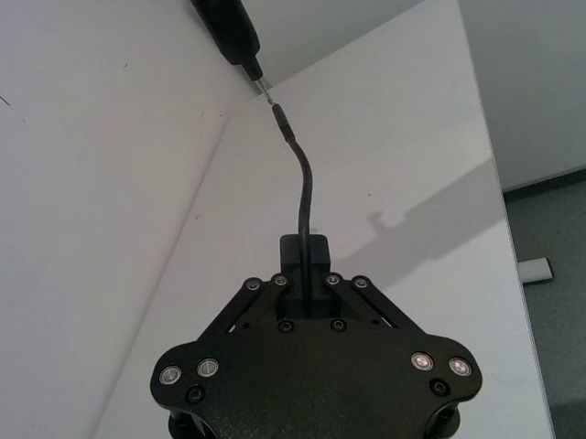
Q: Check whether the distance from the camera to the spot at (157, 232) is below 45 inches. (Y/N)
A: Y
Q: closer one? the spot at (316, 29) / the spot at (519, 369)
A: the spot at (519, 369)
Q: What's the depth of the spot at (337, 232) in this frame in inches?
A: ~17.6 inches
